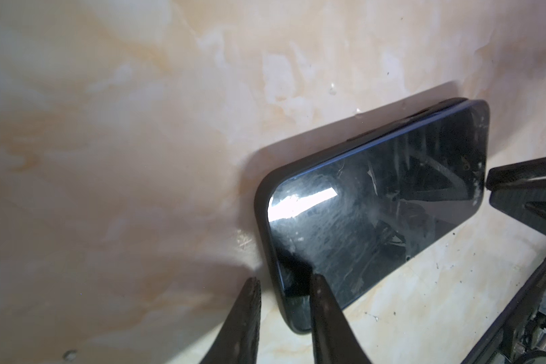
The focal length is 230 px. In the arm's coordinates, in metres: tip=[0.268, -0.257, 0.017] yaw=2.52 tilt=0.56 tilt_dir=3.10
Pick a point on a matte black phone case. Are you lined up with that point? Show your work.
Matte black phone case: pixel (260, 211)
Going straight down, the gripper lands at: (282, 293)
Offset right in the image: about -0.008 m
Offset up in the image: about 0.036 m
Image right, in the arm's axes = (cos(yaw), sin(yaw)) = (cos(2.52), sin(2.52)) = (-0.813, 0.582)
Image up, in the arm's axes = (-sin(yaw), cos(yaw)) = (-0.582, -0.813)
Move = offset right * image right + offset up * image up = -0.008 * (-0.813, 0.582) + 0.036 * (-0.582, -0.813) = (-0.014, -0.034) m
Goal = tip + move = (0.268, -0.257) + (-0.014, -0.034) = (0.254, -0.291) m
Length of the move = sqrt((-0.014)^2 + (-0.034)^2) = 0.037 m
Lined up (within 0.02 m)? 0.037 >= 0.02, so no
